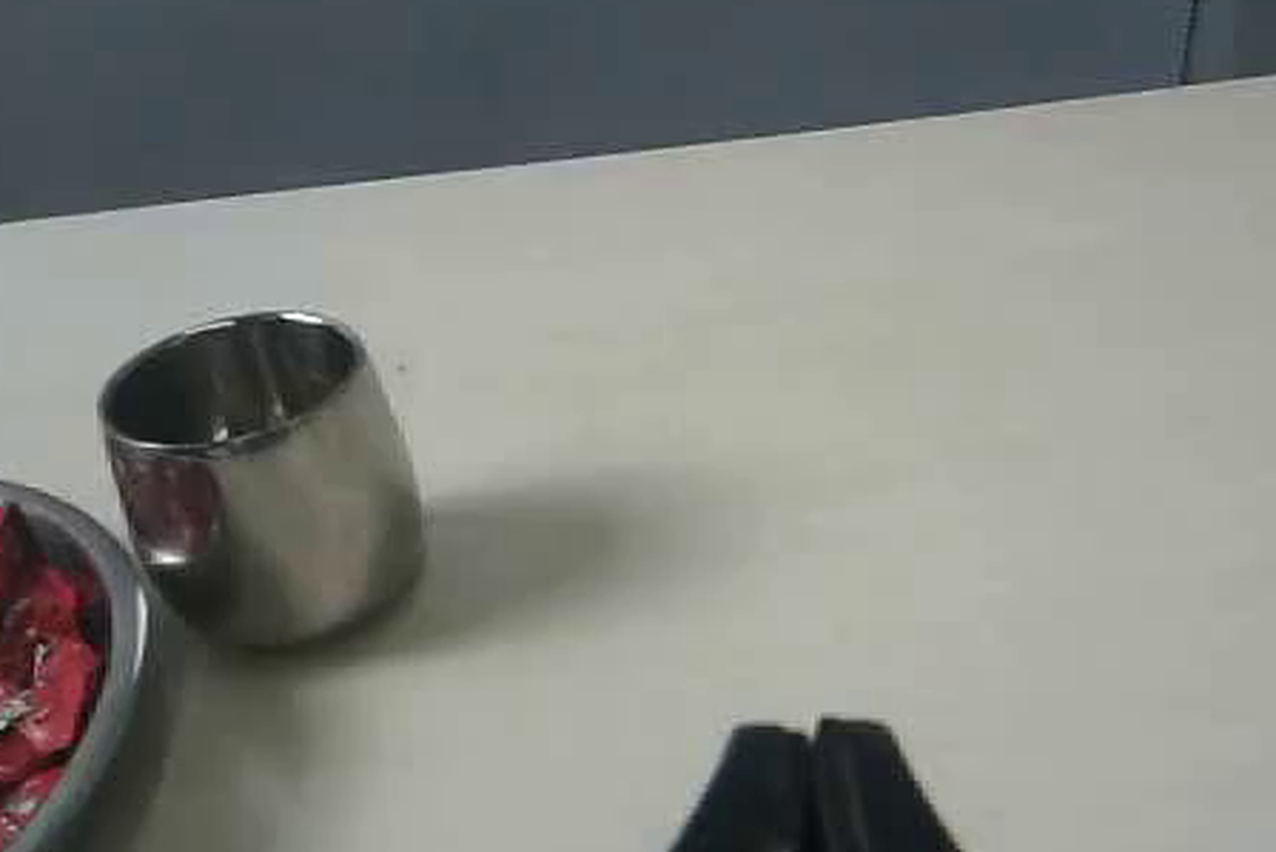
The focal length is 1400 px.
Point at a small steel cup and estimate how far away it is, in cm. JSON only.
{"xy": [260, 474], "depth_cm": 35.6}
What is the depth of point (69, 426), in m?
0.489
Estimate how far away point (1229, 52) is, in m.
1.024
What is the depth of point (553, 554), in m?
0.420
